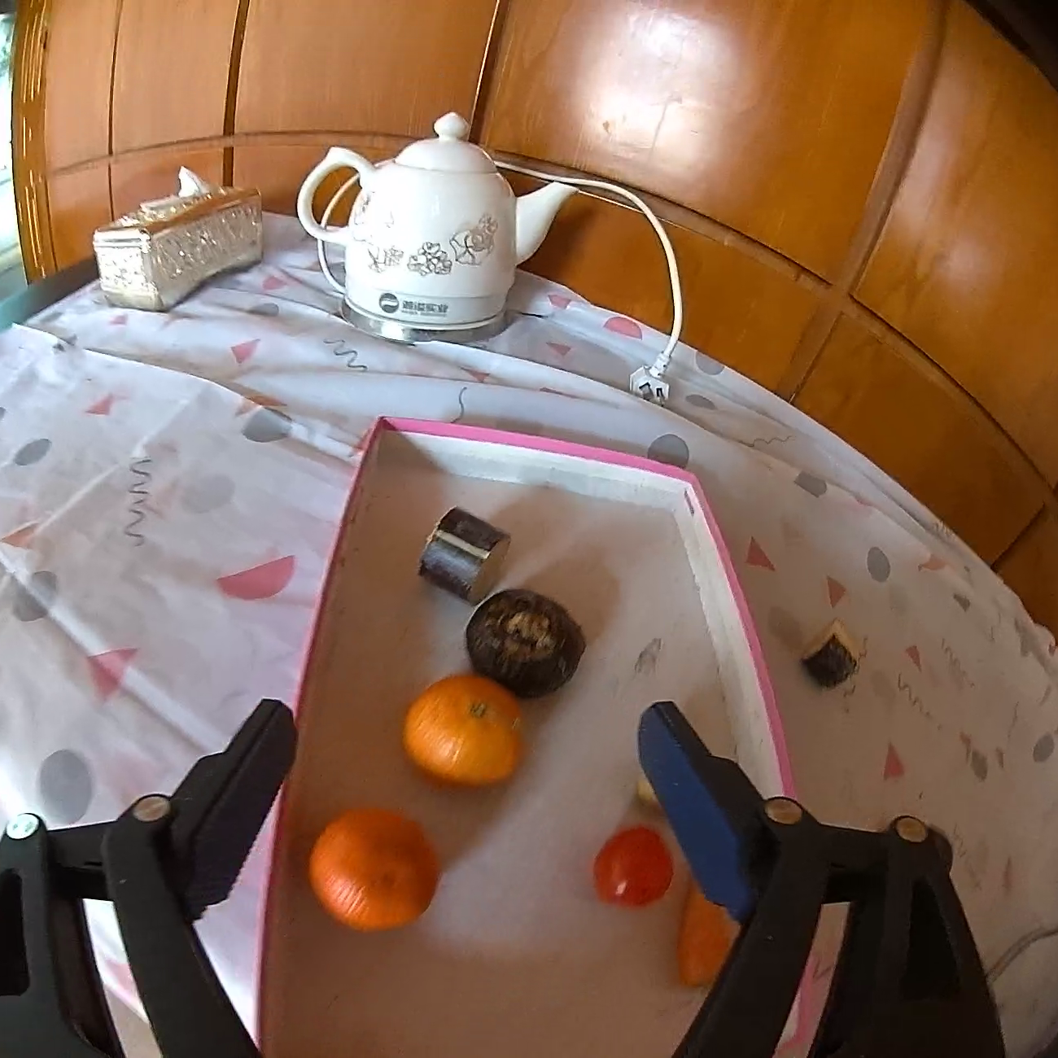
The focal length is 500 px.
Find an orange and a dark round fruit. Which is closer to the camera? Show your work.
Orange: pixel (462, 729), depth ≈ 15.5 cm
Dark round fruit: pixel (521, 640), depth ≈ 18.9 cm
Depths: 15.5 < 18.9
Closer: orange
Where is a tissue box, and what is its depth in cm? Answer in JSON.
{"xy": [173, 244], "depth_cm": 35.9}
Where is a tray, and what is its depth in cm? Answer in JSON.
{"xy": [517, 960], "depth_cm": 13.4}
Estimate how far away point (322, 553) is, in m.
0.24
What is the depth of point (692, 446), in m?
0.32
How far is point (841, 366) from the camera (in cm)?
36.7
